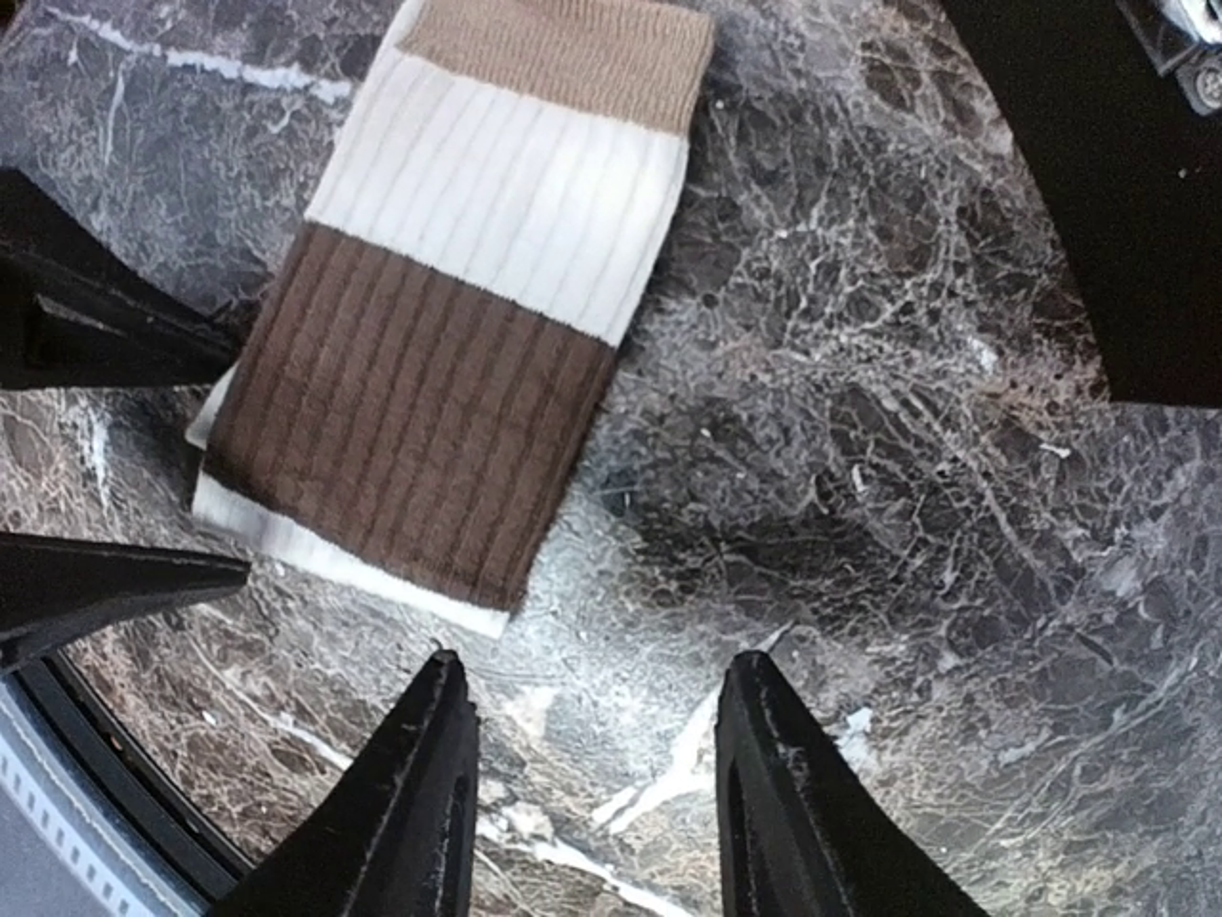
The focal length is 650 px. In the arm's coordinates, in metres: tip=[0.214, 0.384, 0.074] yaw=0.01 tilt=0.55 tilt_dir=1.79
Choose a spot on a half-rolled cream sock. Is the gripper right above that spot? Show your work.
Half-rolled cream sock: at (417, 383)
Where the gripper would land: (636, 576)
Gap right in the picture ≈ -0.047 m
Gap up in the picture ≈ 0.042 m
Picture right, in the arm's axes = (cos(yaw), sin(yaw)) = (cos(0.01), sin(0.01)) = (1.000, 0.010)
Picture up, in the arm's axes = (-sin(yaw), cos(yaw)) = (-0.010, 1.000)
Move = gap right · picture right + gap up · picture up = -0.047 · (1.000, 0.010) + 0.042 · (-0.010, 1.000) = (-0.047, 0.042) m
Goal = tip + move = (0.214, 0.384) + (-0.047, 0.042) = (0.167, 0.426) m
Distance to move = √((-0.047)² + 0.042²) = 0.063 m
Lined up (within 0.02 m)? 0.063 ≥ 0.02, so no
